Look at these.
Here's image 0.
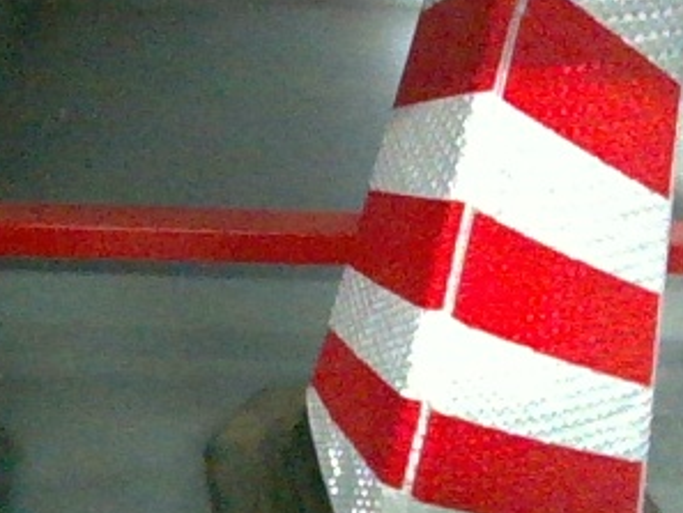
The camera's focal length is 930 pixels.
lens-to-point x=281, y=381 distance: 0.906 m
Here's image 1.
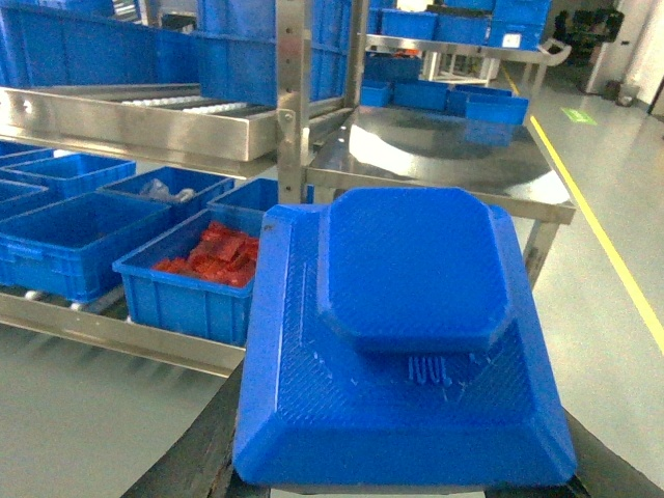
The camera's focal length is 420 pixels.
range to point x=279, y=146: 0.836 m
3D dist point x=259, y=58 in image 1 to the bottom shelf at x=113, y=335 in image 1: 0.815 m
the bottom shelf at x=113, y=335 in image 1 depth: 1.061 m
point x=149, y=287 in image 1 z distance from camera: 1.003 m
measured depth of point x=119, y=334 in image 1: 1.056 m
